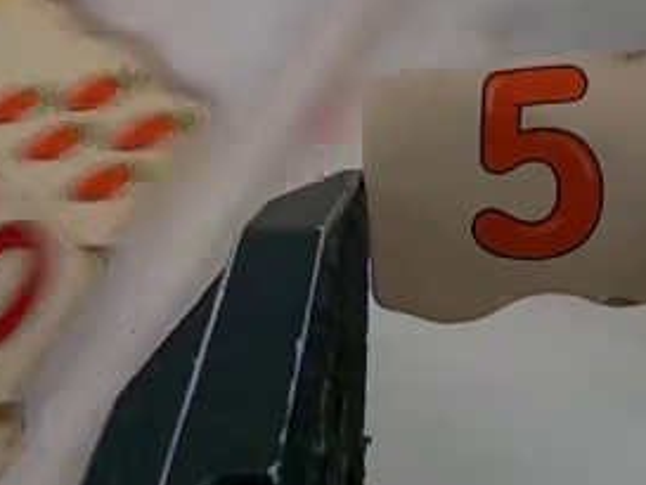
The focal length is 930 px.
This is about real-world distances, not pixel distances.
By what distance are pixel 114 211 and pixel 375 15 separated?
2.04 inches

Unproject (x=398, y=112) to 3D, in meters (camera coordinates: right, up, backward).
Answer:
(0.008, 0.015, -0.102)

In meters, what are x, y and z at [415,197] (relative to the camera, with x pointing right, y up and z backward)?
(0.010, 0.005, -0.101)

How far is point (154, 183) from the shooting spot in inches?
5.92

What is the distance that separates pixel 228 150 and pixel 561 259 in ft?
0.221

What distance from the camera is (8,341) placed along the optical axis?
0.154 m

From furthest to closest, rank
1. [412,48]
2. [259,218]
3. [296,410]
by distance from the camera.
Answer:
[412,48]
[259,218]
[296,410]

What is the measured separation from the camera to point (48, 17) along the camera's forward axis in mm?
158

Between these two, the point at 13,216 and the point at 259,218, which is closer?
the point at 259,218

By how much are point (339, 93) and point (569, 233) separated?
58mm

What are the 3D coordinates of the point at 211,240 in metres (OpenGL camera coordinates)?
(-0.017, 0.001, -0.148)

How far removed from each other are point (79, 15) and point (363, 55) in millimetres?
50

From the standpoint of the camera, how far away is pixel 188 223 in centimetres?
14.9

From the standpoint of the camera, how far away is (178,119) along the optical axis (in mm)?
151

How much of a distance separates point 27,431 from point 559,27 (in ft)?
0.339

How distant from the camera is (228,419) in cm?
6.4

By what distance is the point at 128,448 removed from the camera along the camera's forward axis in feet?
0.212

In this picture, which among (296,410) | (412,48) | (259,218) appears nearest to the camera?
(296,410)

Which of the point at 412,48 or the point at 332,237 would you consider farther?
the point at 412,48

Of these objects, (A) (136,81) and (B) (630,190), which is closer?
(B) (630,190)

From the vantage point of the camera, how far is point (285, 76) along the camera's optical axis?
0.484ft

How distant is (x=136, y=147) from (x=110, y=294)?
0.023 meters

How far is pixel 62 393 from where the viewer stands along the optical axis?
0.151m
